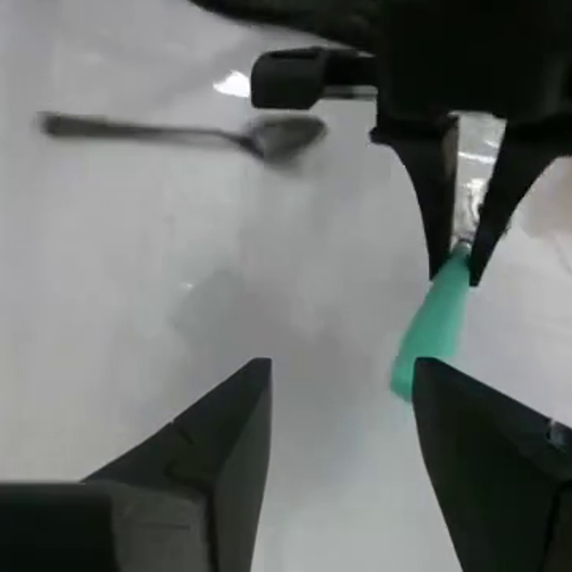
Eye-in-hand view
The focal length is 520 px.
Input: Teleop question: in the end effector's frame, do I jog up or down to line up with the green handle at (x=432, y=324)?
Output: down
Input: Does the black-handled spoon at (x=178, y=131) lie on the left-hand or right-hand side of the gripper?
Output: left
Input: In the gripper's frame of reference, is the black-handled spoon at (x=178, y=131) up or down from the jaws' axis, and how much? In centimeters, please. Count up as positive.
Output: 3.6
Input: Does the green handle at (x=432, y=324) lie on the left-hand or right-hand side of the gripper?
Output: right
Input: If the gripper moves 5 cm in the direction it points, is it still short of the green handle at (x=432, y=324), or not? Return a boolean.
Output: True
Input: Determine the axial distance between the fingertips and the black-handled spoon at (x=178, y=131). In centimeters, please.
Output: 24.1
